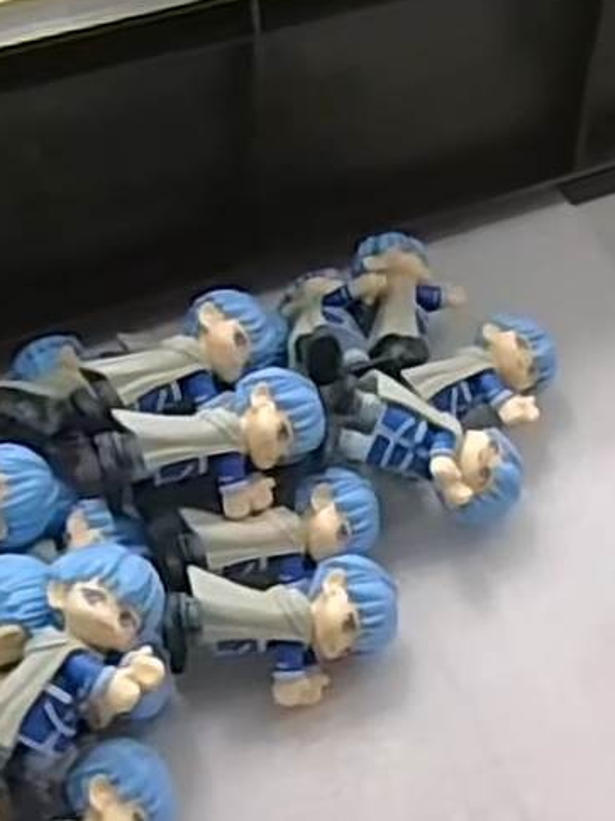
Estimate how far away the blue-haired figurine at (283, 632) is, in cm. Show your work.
Endpoints: (164, 641), (397, 621)
True size ~ 6.3 cm
Apparent size = sqrt((397 - 164)**2 + (641 - 621)**2) = 234 px
Focal length ~ 1190 px
Distance = focal length * true size / apparent size = 1190 * 6.3 / 234 = 32.0 cm
